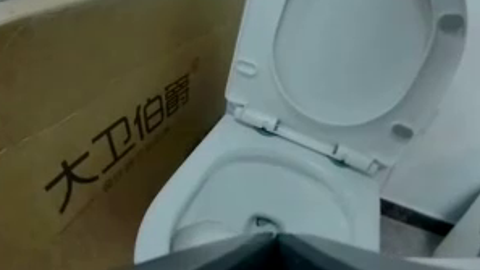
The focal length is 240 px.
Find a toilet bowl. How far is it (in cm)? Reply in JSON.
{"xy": [354, 21], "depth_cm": 36.6}
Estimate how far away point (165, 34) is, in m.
0.376
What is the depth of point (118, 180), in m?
0.384
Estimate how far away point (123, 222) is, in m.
0.433
